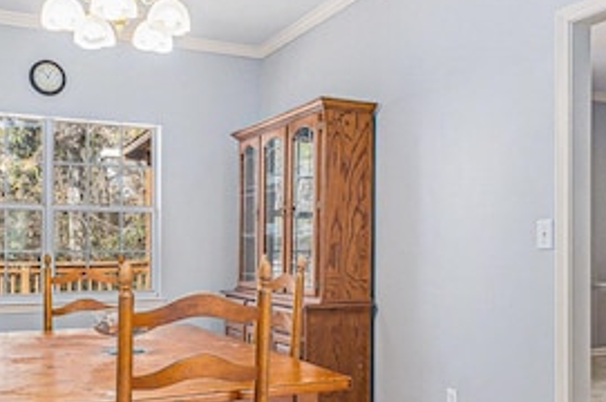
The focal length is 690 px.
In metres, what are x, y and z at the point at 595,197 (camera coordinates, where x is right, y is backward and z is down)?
(2.94, -7.11, -0.01)

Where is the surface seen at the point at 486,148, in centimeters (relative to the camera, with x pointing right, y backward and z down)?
(83, -323, -23)

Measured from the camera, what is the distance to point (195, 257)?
512 cm

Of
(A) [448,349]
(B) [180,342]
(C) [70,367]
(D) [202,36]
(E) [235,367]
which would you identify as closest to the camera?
(E) [235,367]

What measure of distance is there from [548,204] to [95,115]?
323 cm

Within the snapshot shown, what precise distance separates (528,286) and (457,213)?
59 cm

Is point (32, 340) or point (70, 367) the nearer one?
point (70, 367)

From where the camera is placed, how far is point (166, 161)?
5.08m

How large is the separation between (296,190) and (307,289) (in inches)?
24.7

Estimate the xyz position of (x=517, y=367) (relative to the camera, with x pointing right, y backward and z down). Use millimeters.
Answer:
(921, -2957, 725)

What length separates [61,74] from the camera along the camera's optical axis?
4.78 metres

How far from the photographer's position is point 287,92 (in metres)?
5.07

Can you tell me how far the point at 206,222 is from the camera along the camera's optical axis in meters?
5.18

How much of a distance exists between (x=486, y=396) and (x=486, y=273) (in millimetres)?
561

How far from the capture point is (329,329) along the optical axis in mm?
3809

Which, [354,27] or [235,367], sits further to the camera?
[354,27]

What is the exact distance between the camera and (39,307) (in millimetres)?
4524

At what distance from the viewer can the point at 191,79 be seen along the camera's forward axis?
206 inches

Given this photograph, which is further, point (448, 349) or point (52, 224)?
point (52, 224)

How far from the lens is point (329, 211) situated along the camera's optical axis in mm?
3902

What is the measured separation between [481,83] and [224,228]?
252 centimetres

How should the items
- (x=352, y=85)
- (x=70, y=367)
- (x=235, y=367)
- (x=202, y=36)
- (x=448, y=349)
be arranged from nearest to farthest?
(x=235, y=367) → (x=70, y=367) → (x=448, y=349) → (x=352, y=85) → (x=202, y=36)

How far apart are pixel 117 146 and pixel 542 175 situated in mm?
3127
